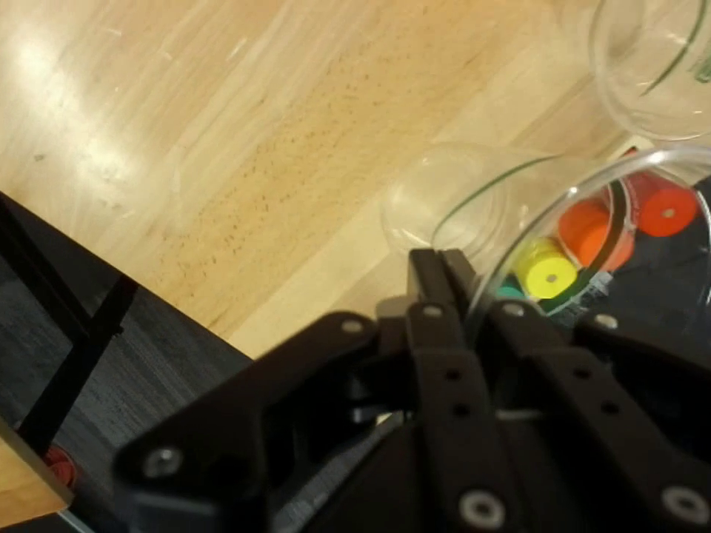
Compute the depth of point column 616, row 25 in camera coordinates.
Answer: 35.2 centimetres.
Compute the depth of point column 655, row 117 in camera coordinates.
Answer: 38.3 centimetres.
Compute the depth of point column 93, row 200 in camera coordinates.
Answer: 40.2 centimetres.
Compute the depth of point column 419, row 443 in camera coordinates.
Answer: 8.4 centimetres.
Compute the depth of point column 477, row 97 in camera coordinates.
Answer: 37.0 centimetres.
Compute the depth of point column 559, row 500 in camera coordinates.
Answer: 7.7 centimetres.
